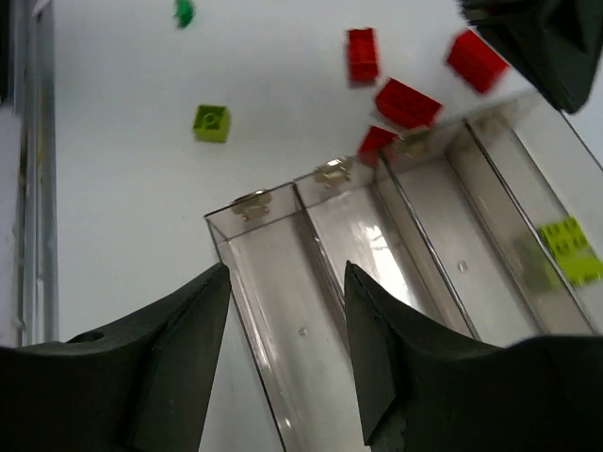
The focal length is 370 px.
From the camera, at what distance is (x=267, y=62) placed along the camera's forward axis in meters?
0.43

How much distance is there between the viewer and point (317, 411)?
31.1 centimetres

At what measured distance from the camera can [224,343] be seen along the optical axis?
333 millimetres

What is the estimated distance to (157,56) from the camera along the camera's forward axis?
441 mm

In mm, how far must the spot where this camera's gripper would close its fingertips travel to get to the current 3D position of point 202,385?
55

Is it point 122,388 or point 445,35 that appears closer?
point 122,388

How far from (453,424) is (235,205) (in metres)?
0.27

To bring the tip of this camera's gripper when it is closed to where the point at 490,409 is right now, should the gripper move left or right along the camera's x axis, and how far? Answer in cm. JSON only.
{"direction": "right", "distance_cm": 2.8}

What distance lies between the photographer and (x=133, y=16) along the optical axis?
0.46 metres

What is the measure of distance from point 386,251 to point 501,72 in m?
0.22

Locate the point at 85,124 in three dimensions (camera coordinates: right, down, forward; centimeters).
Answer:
(-24.7, -12.2, 41.8)

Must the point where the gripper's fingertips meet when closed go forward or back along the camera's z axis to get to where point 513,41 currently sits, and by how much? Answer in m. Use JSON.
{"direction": "forward", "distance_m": 0.072}

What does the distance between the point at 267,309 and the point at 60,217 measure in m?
0.24

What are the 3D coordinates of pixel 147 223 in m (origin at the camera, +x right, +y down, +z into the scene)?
(-0.157, -0.008, 0.374)

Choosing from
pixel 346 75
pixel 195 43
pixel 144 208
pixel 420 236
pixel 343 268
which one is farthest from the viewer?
pixel 195 43

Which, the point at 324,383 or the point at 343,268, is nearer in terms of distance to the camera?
the point at 324,383

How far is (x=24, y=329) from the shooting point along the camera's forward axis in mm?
349

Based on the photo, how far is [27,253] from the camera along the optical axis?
14.75 inches

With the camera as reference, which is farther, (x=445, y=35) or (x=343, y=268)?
(x=445, y=35)

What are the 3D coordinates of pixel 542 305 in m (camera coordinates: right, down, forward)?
(0.203, 0.062, 0.308)

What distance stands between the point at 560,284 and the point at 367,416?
0.25m

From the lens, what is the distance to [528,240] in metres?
0.29

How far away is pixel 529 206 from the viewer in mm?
353

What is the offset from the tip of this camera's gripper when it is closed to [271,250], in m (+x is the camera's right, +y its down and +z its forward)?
(-0.023, 0.001, 0.207)

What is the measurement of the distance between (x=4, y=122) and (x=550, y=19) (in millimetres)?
526

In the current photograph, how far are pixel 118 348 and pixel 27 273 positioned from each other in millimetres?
390

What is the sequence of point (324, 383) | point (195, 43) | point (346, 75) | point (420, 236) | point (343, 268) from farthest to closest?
point (195, 43) → point (346, 75) → point (343, 268) → point (324, 383) → point (420, 236)
